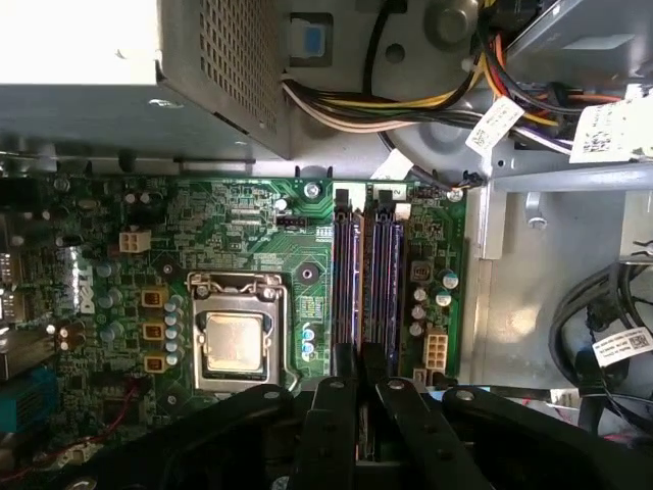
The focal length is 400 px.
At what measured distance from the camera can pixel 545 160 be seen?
204 millimetres

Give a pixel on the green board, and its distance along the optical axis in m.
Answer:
(256,218), 0.210 m

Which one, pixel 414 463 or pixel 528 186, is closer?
pixel 414 463

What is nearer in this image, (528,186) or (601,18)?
(601,18)

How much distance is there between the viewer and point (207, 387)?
0.721 ft

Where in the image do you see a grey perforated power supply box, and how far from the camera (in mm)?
[209, 71], 88 mm

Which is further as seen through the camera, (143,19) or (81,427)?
(81,427)

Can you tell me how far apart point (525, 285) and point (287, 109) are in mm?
161

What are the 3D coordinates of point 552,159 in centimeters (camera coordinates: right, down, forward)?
(11.5, -4.6, 20.3)

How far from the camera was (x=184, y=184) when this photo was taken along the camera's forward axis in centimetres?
21.0

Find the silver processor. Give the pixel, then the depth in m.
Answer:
(233, 344), 0.215 m

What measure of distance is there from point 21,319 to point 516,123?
0.275 m

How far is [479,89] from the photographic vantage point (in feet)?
0.656

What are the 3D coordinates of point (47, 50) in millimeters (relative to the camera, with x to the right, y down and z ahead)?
(-45, -32, 64)

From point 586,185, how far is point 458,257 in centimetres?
8.7

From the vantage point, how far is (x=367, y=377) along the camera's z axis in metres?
0.132

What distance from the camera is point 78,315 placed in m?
0.222

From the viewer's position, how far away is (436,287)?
0.208 meters

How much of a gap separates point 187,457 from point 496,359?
197mm

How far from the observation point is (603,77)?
17.7 centimetres
